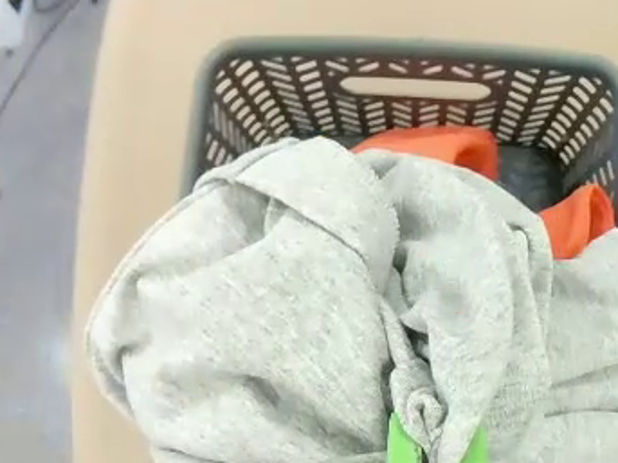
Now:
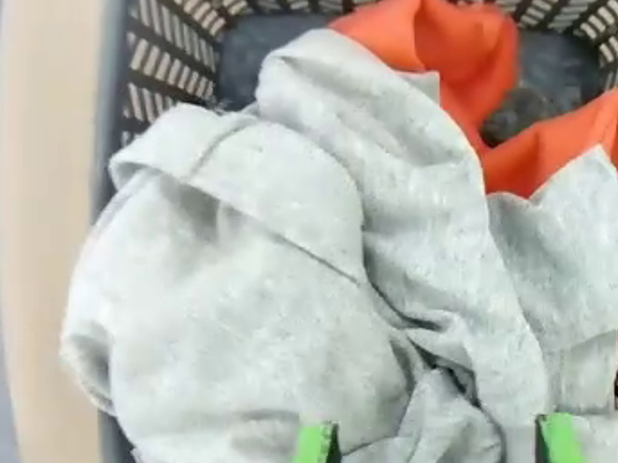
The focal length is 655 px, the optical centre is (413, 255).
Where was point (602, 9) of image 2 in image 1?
[554, 123]
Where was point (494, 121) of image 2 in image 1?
hidden
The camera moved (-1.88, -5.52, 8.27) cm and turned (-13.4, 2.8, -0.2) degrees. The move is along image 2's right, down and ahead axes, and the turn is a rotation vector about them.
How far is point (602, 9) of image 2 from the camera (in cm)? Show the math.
Same point in image 1: (554, 123)
Lens distortion: too large to triangulate
Estimated depth ≈ 28.0 cm
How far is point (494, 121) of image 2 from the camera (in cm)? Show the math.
Same point in image 1: hidden, so can't triangulate
Estimated depth ≈ 32.9 cm
